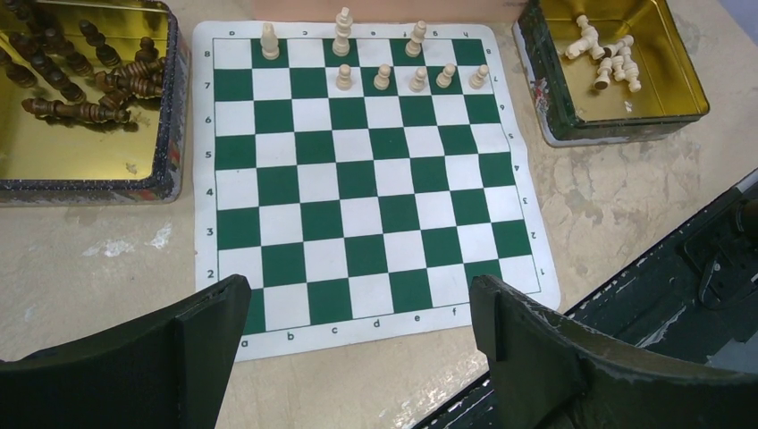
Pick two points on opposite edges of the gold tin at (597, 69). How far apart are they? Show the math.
Physical size ~ 18.3 cm
Edges: (527, 74), (691, 63)
Apparent size = sqrt((691 - 527)**2 + (74 - 63)**2) = 164 px
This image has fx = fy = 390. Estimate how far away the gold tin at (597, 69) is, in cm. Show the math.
Depth = focal length * physical size / apparent size = 390 * 18.3 / 164 = 43.5 cm
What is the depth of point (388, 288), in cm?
34.9
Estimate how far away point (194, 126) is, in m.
0.359
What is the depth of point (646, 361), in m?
0.069
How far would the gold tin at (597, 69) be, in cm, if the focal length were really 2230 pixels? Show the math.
Depth = focal length * physical size / apparent size = 2230 * 18.3 / 164 = 248.8 cm
